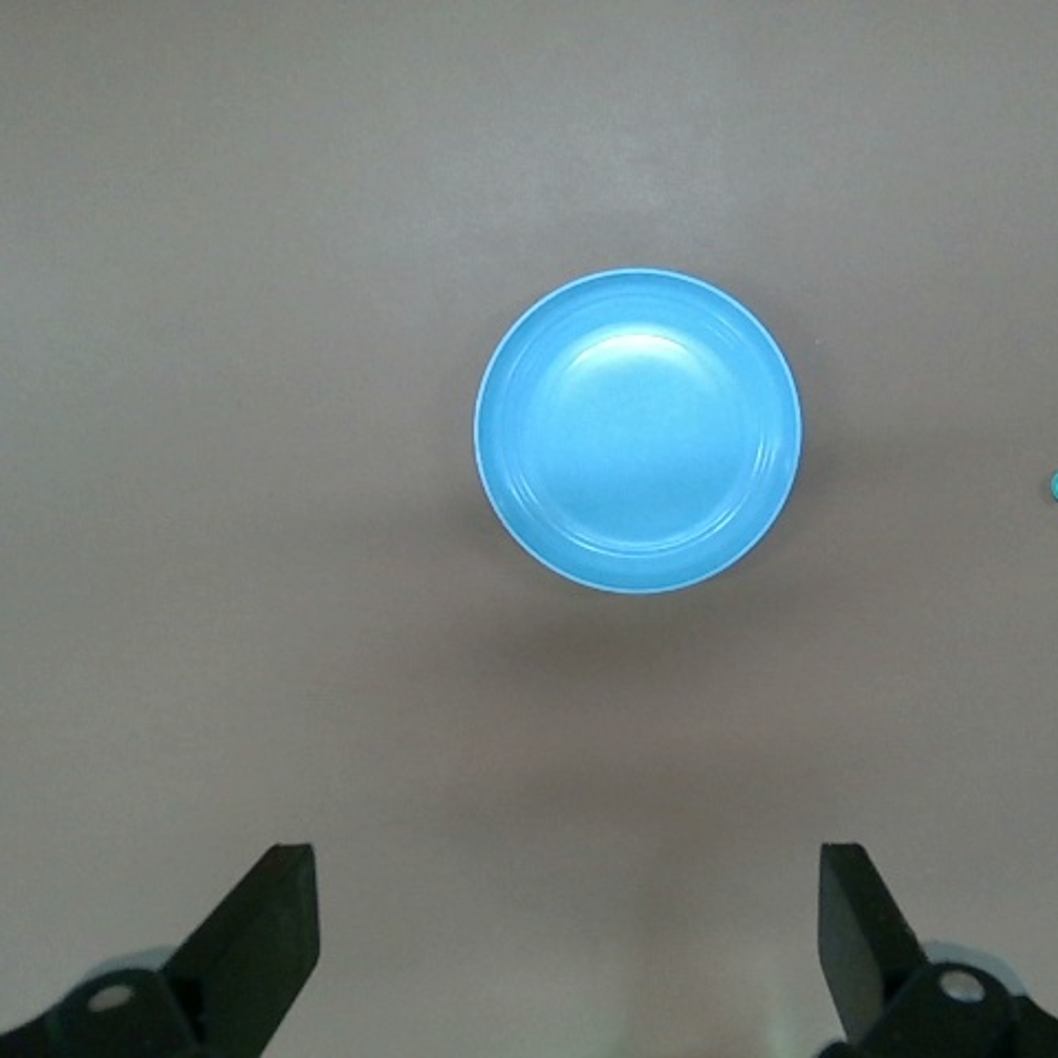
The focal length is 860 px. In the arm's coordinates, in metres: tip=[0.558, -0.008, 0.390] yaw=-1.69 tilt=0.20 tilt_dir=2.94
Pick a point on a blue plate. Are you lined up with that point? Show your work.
Blue plate: pixel (640, 424)
Spot straight below the gripper: (616, 464)
Error right in the image ≈ 0.015 m
Error up in the image ≈ 0.025 m
Image right, in the arm's axes = (cos(yaw), sin(yaw)) = (cos(-1.69), sin(-1.69)) = (-0.119, -0.993)
Image up, in the arm's axes = (-sin(yaw), cos(yaw)) = (0.993, -0.119)
Move = error right × image right + error up × image up = 0.015 × (-0.119, -0.993) + 0.025 × (0.993, -0.119) = (0.023, -0.018) m
Target = tip + move = (0.558, -0.008) + (0.023, -0.018) = (0.581, -0.026) m
Distance to move = √(0.023² + (-0.018)²) = 0.029 m
Lined up (within 0.02 m)? 0.029 ≥ 0.02, so no
